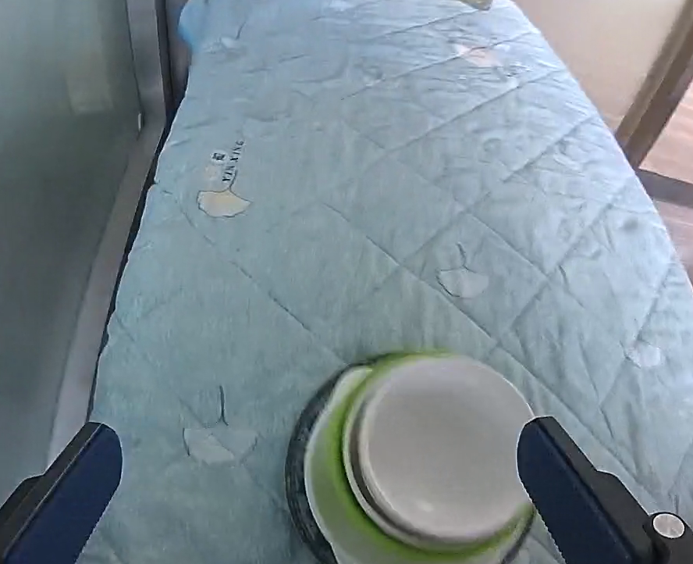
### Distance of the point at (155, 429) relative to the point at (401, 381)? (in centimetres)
About 16.7 centimetres, straight-line.

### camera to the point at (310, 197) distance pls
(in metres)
0.435 metres from the camera.

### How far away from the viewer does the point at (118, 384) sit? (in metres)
Approximately 0.302 metres.

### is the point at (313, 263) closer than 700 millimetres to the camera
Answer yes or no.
Yes

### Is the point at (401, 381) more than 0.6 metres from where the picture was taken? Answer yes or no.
No

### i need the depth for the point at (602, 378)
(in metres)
Looks like 0.370 metres.

